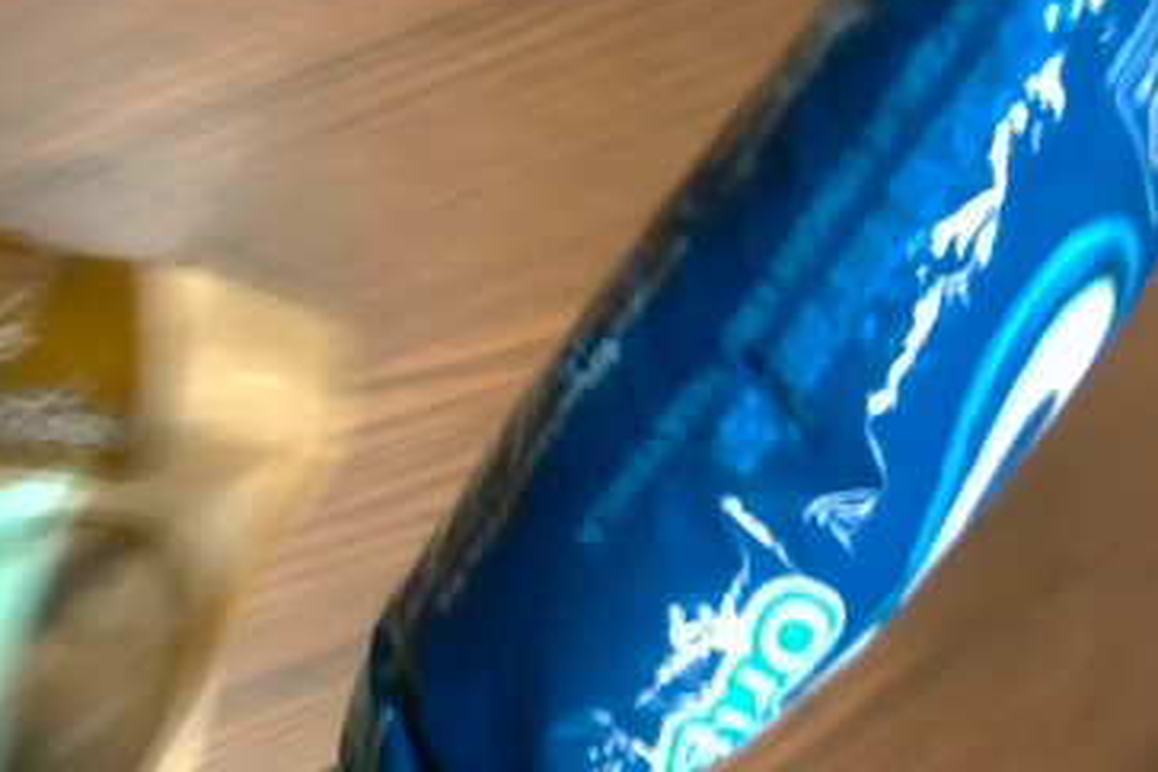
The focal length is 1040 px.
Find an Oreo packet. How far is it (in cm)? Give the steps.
Pixel: (853, 323)
Edges: (574, 332), (908, 595)
Size in pixels = √((908 - 574)² + (595 - 332)²) = 425 px
Real size ≈ 3.3 cm
Depth = focal length × real size / size in pixels = 1040 × 3.3 / 425 = 8.1 cm
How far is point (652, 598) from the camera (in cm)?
7.4
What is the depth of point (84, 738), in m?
0.240
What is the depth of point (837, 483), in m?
0.076
